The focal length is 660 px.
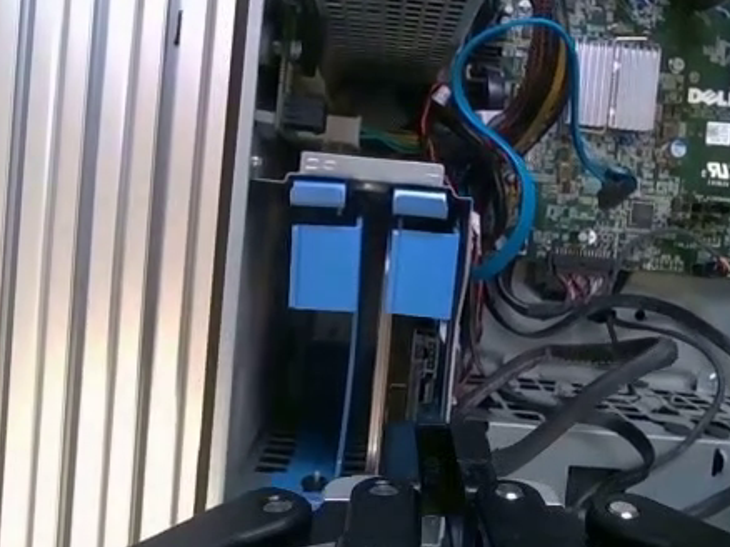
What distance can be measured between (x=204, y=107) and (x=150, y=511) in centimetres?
22.8

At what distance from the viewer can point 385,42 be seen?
0.250 metres

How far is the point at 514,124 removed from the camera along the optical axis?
10.91 inches

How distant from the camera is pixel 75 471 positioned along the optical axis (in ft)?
1.233

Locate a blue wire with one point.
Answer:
(527,204)

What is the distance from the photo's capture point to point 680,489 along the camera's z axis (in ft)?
0.863

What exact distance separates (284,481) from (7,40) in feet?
0.933

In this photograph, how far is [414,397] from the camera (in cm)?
21.1

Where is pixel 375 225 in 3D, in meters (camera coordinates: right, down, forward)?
(0.004, -0.016, 0.213)

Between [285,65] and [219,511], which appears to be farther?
[285,65]

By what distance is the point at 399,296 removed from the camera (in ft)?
0.665

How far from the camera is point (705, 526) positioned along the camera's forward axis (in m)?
0.101

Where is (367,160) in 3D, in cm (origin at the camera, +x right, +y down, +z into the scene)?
(0.1, -3.5, 20.1)

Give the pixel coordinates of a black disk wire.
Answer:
(592, 399)

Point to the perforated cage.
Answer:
(647, 414)

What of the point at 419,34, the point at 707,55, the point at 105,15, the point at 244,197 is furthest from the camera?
the point at 105,15

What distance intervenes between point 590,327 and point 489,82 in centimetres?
14.2

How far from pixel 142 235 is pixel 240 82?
0.658 feet

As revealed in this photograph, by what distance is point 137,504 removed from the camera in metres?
0.378

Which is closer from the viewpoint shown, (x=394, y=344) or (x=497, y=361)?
(x=394, y=344)
